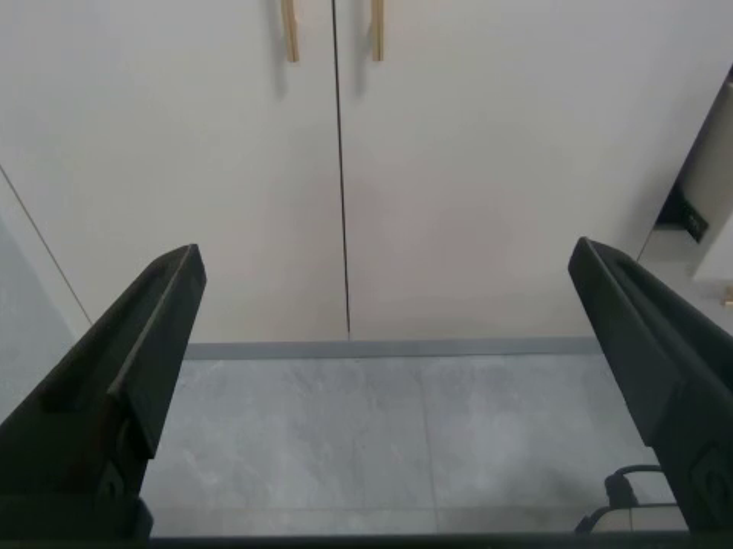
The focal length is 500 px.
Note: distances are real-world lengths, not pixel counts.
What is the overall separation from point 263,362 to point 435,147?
0.52 m

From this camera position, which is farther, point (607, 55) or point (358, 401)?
point (358, 401)

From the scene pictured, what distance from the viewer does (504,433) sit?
0.79 meters

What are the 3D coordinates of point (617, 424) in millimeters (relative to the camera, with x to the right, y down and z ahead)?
(413, 248, 805)

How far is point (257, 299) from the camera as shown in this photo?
727mm

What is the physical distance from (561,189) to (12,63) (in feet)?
2.05

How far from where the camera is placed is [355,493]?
716 millimetres

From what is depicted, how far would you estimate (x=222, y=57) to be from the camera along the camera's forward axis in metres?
0.49

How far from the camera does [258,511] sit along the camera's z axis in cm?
69.6

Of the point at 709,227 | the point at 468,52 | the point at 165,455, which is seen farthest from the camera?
the point at 165,455

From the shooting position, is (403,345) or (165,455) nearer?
(165,455)

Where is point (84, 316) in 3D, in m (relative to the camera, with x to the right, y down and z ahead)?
(-0.430, 0.064, 0.731)

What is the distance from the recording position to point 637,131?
1.844 feet

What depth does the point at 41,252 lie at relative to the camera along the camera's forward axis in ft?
2.12

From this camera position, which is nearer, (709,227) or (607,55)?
(607,55)

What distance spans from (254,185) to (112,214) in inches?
7.48

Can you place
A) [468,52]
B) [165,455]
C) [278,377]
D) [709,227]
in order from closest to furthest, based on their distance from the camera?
1. [468,52]
2. [709,227]
3. [165,455]
4. [278,377]

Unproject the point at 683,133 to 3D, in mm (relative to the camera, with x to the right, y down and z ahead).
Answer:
(363, -162, 564)

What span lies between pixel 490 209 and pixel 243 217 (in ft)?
1.04

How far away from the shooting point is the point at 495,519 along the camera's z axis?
69.0 centimetres

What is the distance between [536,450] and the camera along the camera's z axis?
765mm

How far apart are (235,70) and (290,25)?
0.08 metres

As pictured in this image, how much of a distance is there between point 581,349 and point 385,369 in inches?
14.18
